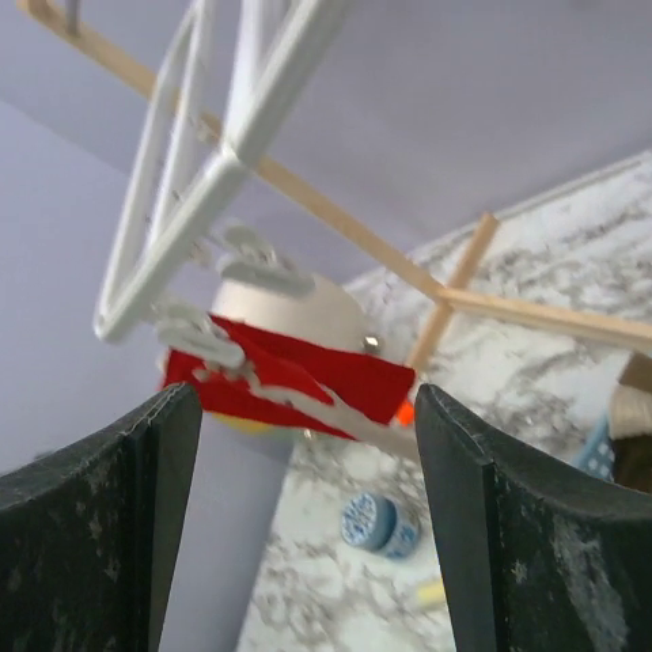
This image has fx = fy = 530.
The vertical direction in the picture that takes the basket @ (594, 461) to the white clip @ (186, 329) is up.
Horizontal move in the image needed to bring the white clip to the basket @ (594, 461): right.
